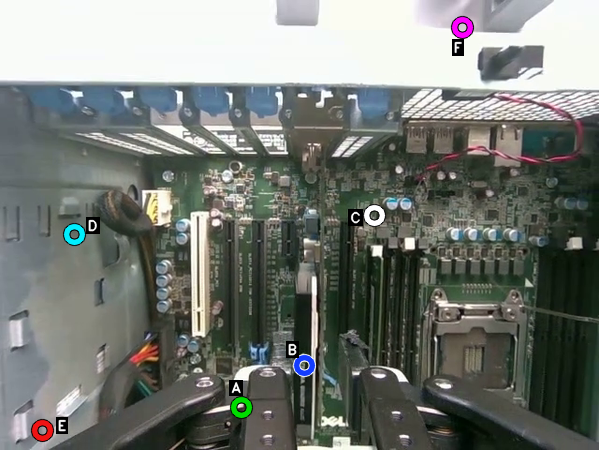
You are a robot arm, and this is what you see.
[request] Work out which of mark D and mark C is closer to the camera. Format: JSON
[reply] {"result": "mark D"}
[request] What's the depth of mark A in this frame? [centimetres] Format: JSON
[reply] {"result_cm": 9.4}
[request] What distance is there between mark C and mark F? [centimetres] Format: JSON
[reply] {"result_cm": 15.3}
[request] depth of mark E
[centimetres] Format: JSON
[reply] {"result_cm": 16.0}
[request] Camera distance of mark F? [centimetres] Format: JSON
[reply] {"result_cm": 26.7}
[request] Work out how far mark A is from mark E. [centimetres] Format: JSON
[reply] {"result_cm": 12.6}
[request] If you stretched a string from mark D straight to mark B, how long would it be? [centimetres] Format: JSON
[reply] {"result_cm": 13.4}
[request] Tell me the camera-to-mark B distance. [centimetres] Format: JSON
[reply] {"result_cm": 19.1}
